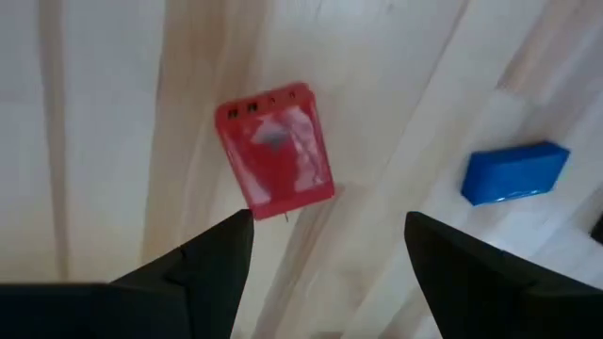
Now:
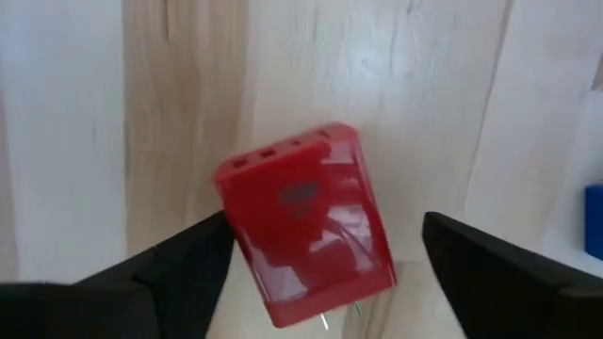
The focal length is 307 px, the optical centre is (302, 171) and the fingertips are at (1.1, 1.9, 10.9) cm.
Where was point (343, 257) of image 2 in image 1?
[299, 180]
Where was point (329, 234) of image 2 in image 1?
[292, 166]
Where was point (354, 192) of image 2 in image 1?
[310, 140]
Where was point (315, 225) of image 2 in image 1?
[283, 161]
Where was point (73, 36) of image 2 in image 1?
out of view
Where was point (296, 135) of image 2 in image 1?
[277, 90]
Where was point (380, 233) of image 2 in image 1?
[326, 165]
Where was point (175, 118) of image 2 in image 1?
[201, 59]
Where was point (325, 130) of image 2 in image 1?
[295, 91]
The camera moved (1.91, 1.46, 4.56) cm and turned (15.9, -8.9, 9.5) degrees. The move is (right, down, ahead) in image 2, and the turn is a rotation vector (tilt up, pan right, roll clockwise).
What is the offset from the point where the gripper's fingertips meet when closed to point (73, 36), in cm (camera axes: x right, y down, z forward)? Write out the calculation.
In image 1: out of view, so can't triangulate
Depth ~ 9.6 cm
Right of the camera = (x - centre x) * depth / focal length = (73 - 302) * 9.6 / 307 = -7.2 cm
Down from the camera = (y - centre y) * depth / focal length = (36 - 171) * 9.6 / 307 = -4.2 cm
From the fingertips = (right, down, depth) - fingertips = (-7.2, -4.2, 9.6) - (1.1, 1.9, 10.9) = (-8.3, -6.1, -1.3) cm
Is that point where the fingertips would close? no
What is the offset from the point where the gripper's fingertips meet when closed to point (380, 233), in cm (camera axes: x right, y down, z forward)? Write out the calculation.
In image 1: (326, 165)
Lens distortion: small
With the camera's turn undone = (326, 165) rotated by (-15.9, 8.9, -9.5) degrees = (383, 244)
Shift in y = 244 - 233 = 11 px
Pixels from centre = 244 - 171 = 73 px
Depth = (focal length * move down - pixels from centre * move ahead) / shift = (307 * 1.46 - 73 * 4.56) / 11 = (448.22 - 332.88) / 11 = 115.34 / 11 = 10.5 cm
Right of the camera = (x - centre x) * depth / focal length = (380 - 302) * 10.5 / 307 = 2.7 cm
Down from the camera = (y - centre y) * depth / focal length = (233 - 171) * 10.5 / 307 = 2.1 cm
From the fingertips = (right, down, depth) - fingertips = (2.7, 2.1, 10.5) - (1.1, 1.9, 10.9) = (1.6, 0.2, -0.4) cm
Is that point where the fingertips would close? yes
